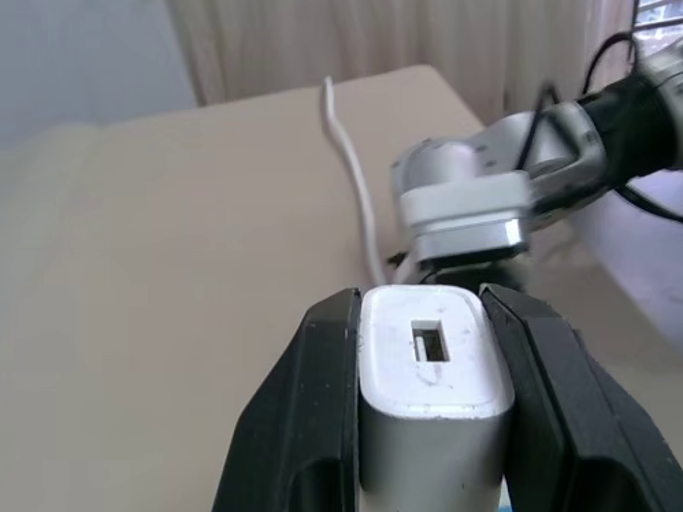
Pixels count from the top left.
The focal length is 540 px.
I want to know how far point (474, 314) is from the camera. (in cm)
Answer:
9.0 centimetres
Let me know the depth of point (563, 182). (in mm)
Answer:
281 millimetres
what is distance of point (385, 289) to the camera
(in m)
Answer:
0.098 metres
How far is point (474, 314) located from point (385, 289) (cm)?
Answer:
1.7 centimetres
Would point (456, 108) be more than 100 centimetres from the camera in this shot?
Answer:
no
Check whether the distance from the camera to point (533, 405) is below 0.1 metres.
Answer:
yes
